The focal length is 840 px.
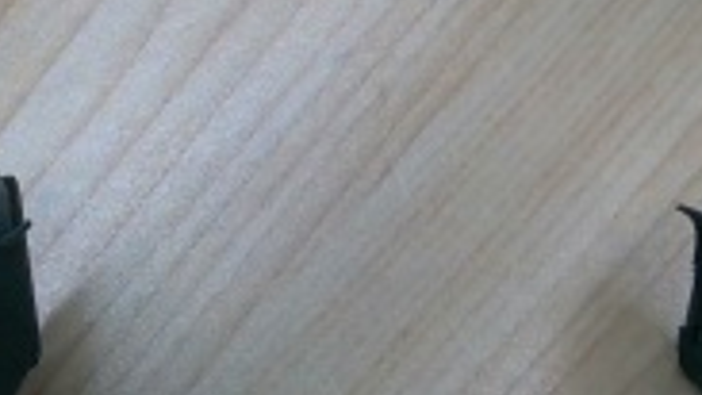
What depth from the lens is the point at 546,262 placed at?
107 millimetres

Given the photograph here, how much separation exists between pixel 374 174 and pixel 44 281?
0.146ft

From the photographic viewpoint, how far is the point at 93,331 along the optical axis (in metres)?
0.10

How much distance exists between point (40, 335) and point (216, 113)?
0.04m

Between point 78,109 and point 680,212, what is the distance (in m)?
0.08

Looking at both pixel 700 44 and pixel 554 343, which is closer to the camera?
pixel 554 343

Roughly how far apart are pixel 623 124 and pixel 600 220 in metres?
0.01

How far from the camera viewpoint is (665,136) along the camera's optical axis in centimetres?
11.6

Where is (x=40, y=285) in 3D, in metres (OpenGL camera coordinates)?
(-0.039, -0.011, -0.101)

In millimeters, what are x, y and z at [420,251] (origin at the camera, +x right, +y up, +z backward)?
(9, -7, -106)

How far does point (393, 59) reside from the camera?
120mm

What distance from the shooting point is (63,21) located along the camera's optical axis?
120mm

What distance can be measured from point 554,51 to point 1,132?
0.08 meters

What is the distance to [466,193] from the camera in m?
0.11

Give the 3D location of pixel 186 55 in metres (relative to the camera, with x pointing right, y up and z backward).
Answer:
(-0.024, 0.020, -0.118)

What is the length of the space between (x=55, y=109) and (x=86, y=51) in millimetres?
10

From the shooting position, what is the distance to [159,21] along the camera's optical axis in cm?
12.1

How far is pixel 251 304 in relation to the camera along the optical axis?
10.2 cm

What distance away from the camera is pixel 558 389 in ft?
0.33
